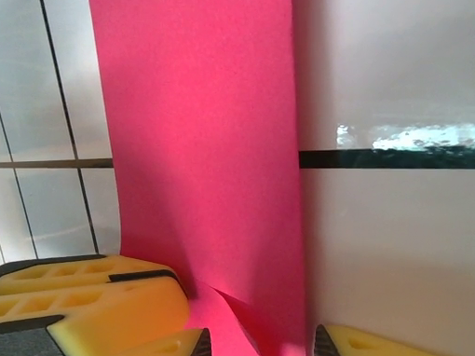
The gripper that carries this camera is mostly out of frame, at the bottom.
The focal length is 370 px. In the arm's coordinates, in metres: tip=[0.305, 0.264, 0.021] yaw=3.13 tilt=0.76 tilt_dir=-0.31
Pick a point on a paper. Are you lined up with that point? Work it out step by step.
Paper: pixel (210, 151)
Where the gripper would land if lowered vertically: (287, 329)
Error right in the picture ≈ -0.026 m
Error up in the picture ≈ 0.047 m
Picture right, in the arm's axes = (cos(yaw), sin(yaw)) = (cos(3.13), sin(3.13)) = (-1.000, 0.012)
Picture up, in the arm's axes = (-sin(yaw), cos(yaw)) = (-0.012, -1.000)
Move = error right × picture right + error up × picture up = -0.026 × (-1.000, 0.012) + 0.047 × (-0.012, -1.000) = (0.025, -0.047) m
Target = tip + move = (0.305, 0.264) + (0.025, -0.047) = (0.330, 0.217) m
Length of the move = √(0.025² + (-0.047)²) = 0.053 m
Lined up (within 0.02 m)? 0.053 ≥ 0.02, so no
